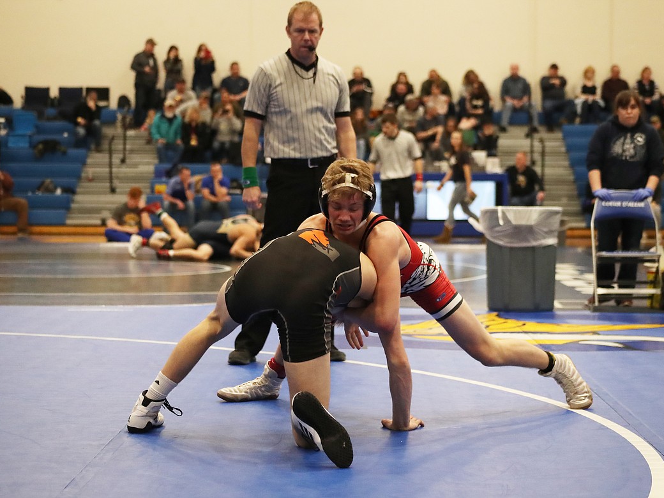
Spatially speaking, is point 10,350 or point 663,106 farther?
point 663,106

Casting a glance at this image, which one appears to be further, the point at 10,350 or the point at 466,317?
the point at 10,350

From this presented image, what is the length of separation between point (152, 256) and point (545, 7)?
1155 centimetres

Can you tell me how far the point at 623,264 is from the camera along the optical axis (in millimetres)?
6469

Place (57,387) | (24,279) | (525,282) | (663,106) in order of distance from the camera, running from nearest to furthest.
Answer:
1. (57,387)
2. (525,282)
3. (24,279)
4. (663,106)

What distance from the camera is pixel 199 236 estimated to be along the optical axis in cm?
1027

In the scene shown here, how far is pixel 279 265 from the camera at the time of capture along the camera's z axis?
2.83 m

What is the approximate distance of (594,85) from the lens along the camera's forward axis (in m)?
17.5

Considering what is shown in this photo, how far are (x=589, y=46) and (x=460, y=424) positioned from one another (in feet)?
55.6

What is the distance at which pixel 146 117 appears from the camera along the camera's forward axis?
18137 millimetres

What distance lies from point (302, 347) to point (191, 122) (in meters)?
14.0

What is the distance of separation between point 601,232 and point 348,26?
43.6 ft

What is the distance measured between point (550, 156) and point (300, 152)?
13.6m

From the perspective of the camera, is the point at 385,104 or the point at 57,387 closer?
the point at 57,387

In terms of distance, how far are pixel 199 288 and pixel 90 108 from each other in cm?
1145

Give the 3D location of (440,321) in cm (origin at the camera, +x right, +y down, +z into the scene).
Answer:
(42, 28, 328)

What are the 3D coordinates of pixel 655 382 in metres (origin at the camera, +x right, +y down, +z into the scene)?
(1.47, 0.61, 3.81)

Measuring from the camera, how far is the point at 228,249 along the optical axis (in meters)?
10.3

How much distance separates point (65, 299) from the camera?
21.5 feet

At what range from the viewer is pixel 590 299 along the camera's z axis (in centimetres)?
637

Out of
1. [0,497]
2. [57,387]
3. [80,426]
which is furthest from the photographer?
[57,387]

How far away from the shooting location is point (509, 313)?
6046mm

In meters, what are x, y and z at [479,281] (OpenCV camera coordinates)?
(1.41, 0.31, 7.99)
